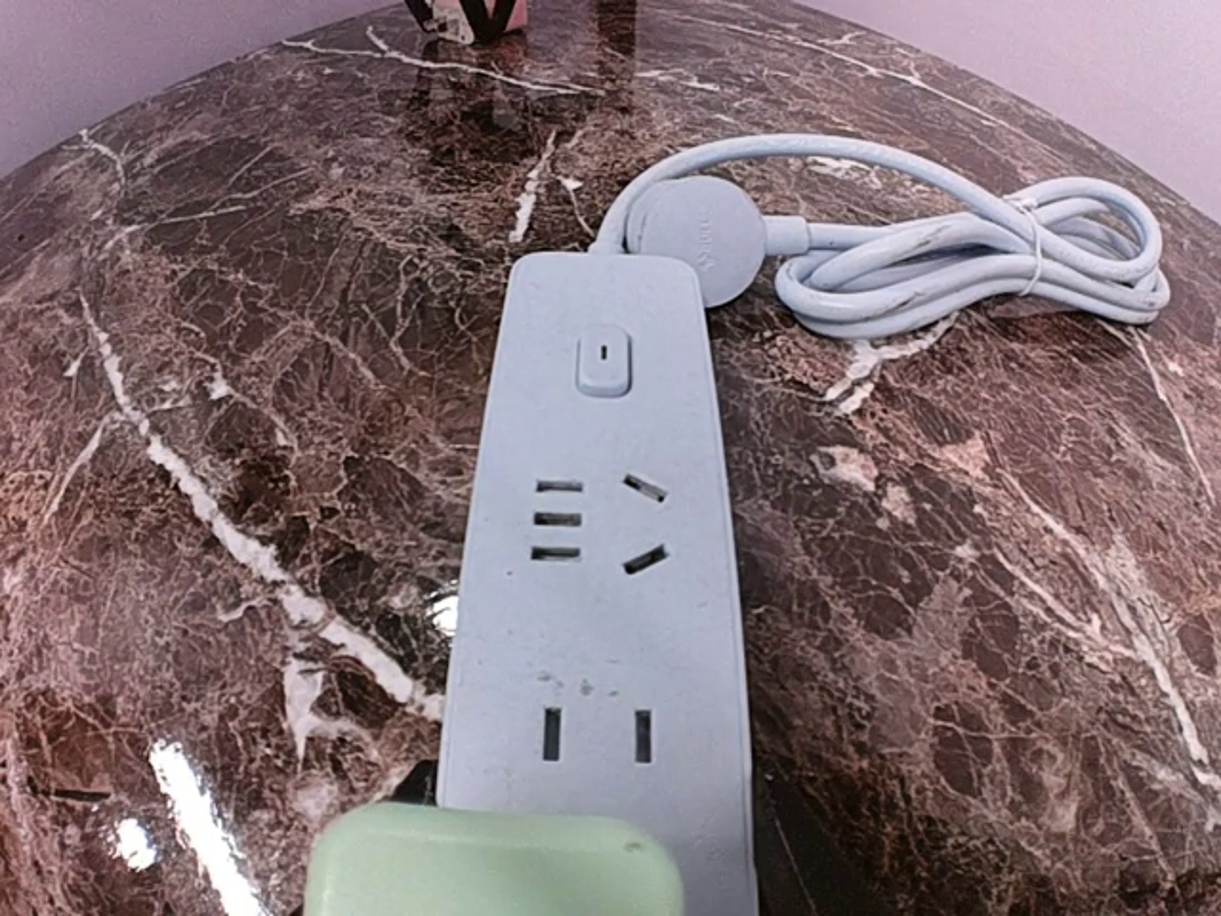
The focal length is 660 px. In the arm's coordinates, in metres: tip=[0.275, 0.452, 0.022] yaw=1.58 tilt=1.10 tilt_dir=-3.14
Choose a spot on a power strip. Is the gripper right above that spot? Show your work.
Power strip: pixel (596, 701)
Where the gripper would land: (595, 792)
Gap right in the picture ≈ 0.000 m
Gap up in the picture ≈ 0.011 m
Picture right, in the arm's axes = (cos(yaw), sin(yaw)) = (cos(1.58), sin(1.58)) = (-0.009, 1.000)
Picture up, in the arm's axes = (-sin(yaw), cos(yaw)) = (-1.000, -0.009)
Move = gap right * picture right + gap up * picture up = 0.000 * (-0.009, 1.000) + 0.011 * (-1.000, -0.009) = (-0.011, 0.000) m
Target = tip + move = (0.275, 0.452) + (-0.011, 0.000) = (0.264, 0.452) m
Distance to move = sqrt((-0.011)^2 + 0.000^2) = 0.011 m
Lined up (within 0.02 m)? 0.011 < 0.02, so yes
